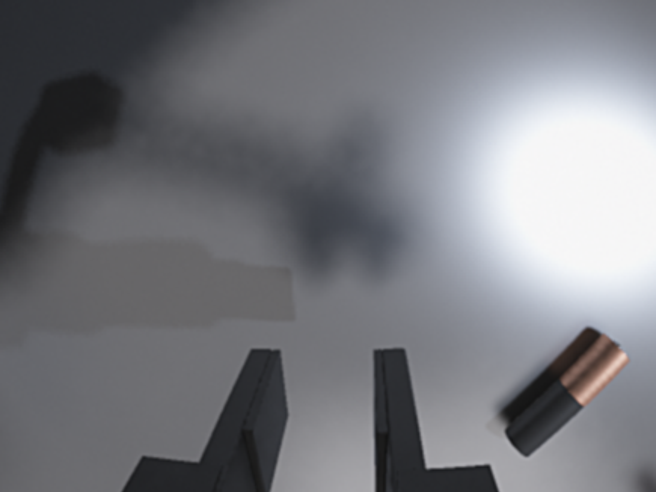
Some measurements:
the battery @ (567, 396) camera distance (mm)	151
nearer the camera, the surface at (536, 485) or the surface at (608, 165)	surface at (608, 165)
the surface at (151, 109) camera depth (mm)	153
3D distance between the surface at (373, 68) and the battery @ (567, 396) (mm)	155
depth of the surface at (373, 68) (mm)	144
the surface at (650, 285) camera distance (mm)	152
